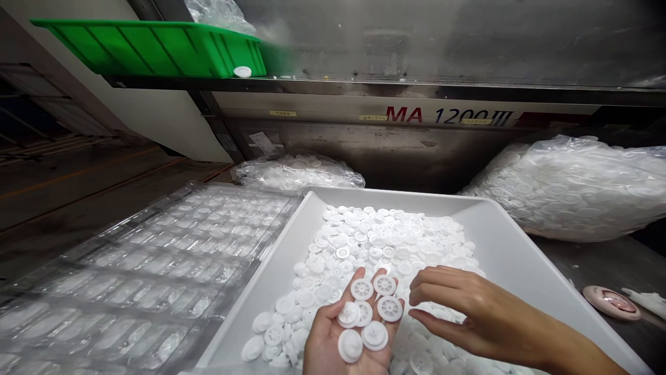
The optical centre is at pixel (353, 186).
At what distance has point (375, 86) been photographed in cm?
62.8

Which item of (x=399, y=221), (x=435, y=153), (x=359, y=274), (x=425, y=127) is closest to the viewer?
(x=359, y=274)

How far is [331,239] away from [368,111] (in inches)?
17.37

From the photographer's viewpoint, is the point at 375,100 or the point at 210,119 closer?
the point at 375,100

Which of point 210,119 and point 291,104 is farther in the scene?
point 210,119

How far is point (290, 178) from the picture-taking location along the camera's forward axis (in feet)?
1.505

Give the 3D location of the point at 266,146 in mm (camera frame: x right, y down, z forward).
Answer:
(-278, -170, 532)

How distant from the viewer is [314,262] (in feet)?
1.117

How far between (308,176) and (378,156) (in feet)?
0.844

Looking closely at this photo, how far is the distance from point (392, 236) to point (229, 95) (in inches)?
25.42

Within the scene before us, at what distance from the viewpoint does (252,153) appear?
1.846 ft

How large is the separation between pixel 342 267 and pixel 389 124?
47.5cm

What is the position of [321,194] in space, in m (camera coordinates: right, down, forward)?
(-0.092, 0.028, 0.463)

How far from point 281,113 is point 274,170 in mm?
208

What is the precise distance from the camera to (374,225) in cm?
39.8

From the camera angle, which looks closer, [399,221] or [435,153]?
[399,221]

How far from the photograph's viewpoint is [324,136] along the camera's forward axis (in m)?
0.501

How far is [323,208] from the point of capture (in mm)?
465

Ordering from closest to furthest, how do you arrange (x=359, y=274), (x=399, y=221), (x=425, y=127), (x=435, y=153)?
(x=359, y=274) < (x=399, y=221) < (x=425, y=127) < (x=435, y=153)

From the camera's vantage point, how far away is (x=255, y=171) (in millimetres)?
445

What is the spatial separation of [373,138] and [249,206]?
41.8 cm

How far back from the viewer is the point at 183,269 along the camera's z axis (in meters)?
0.289

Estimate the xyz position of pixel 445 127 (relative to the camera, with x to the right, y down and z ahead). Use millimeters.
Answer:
(253, -221, 467)
